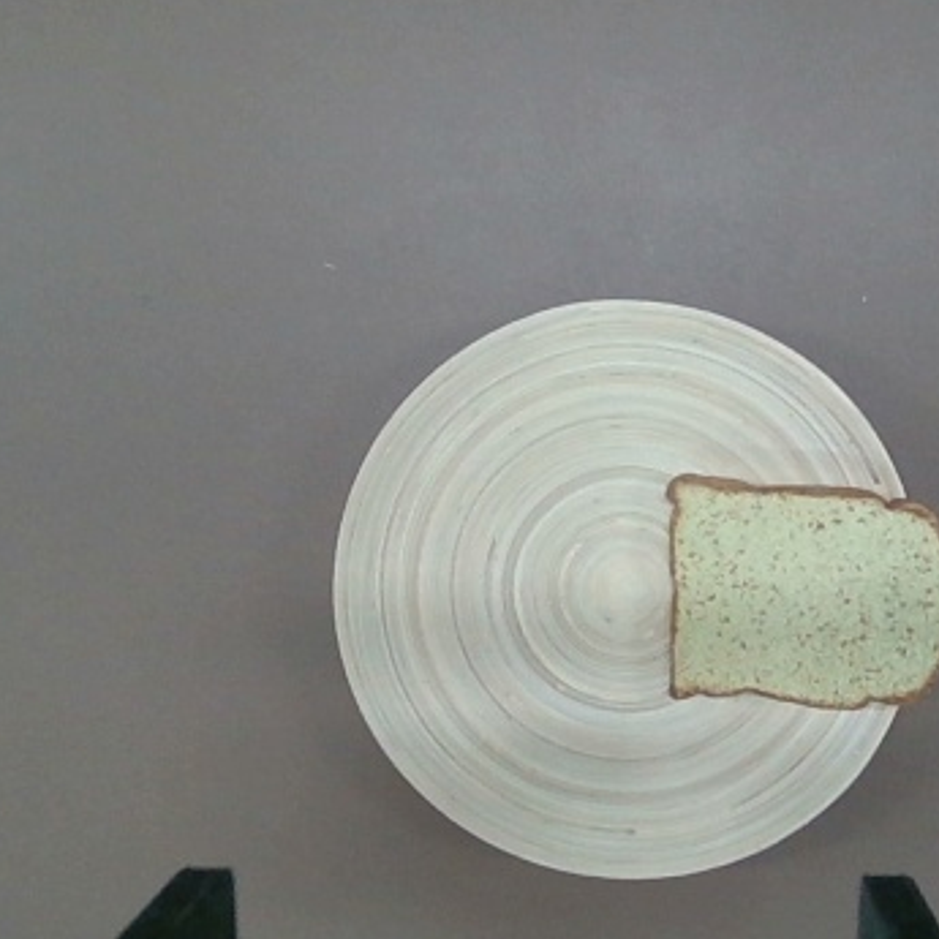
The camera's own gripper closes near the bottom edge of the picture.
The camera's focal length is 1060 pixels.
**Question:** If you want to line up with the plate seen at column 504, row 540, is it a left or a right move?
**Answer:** left

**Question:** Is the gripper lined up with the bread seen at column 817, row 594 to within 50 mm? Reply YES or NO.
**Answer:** NO

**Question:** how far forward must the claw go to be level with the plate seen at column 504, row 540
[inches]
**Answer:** 15.6 in

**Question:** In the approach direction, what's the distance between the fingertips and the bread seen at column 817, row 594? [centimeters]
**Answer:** 35.4 cm

